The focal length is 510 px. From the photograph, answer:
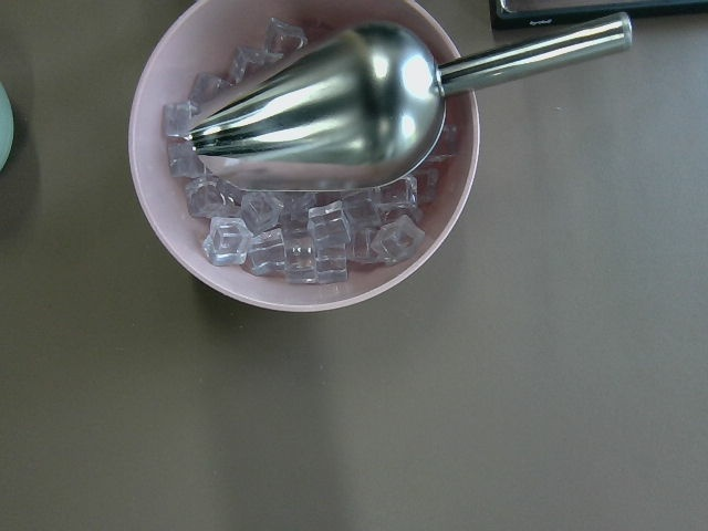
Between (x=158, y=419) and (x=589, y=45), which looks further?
(x=158, y=419)

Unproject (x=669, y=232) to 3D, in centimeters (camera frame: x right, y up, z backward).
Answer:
(23.3, 2.3, -37.9)

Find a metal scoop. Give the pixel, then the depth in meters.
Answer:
[321,105], 0.280 meters

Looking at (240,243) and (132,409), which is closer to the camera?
(240,243)

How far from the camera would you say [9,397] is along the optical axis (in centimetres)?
38.8

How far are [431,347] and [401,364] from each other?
26 millimetres

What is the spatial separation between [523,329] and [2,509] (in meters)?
0.415

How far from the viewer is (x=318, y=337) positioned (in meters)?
0.383

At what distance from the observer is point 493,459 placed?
37.5 centimetres

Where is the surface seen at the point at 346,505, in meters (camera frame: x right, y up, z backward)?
(-0.006, -0.178, -0.376)

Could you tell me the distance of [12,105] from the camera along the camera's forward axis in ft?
1.311

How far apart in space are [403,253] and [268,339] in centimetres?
13.4

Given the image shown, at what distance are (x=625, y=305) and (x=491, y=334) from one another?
0.101 meters

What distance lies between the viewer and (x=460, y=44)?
39.2cm

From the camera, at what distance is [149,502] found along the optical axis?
1.249 feet

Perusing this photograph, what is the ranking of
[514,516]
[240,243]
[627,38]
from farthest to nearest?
[514,516]
[240,243]
[627,38]

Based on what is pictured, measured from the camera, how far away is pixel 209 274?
0.975 ft

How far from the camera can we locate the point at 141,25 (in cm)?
40.0
